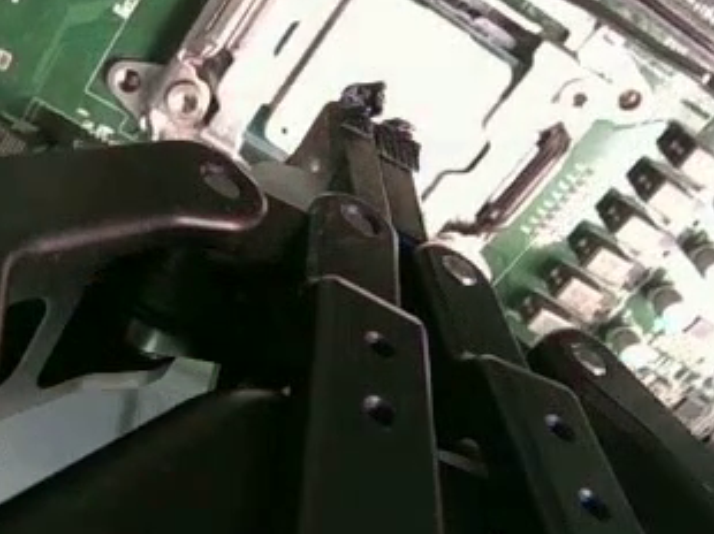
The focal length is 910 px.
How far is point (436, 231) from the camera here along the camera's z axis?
0.211 meters

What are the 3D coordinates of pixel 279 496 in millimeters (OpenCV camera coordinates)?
(-6, 19, 76)

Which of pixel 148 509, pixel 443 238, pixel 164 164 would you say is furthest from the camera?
pixel 443 238

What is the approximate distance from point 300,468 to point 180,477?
0.035ft

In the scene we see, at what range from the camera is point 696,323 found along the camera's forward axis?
23.7cm

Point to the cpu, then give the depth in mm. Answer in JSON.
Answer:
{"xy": [413, 60], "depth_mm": 188}

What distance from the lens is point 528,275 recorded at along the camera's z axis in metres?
0.227

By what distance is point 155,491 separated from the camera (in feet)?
0.242

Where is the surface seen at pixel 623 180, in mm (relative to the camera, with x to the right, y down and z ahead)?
(61, -20, 215)

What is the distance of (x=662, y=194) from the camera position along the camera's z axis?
21.0 centimetres

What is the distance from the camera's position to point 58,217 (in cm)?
9.0

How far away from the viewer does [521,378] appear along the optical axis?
0.102 m

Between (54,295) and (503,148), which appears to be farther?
(503,148)

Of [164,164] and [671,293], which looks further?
[671,293]

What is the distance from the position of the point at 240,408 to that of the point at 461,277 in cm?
4.7

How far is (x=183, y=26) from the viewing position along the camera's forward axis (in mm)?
188
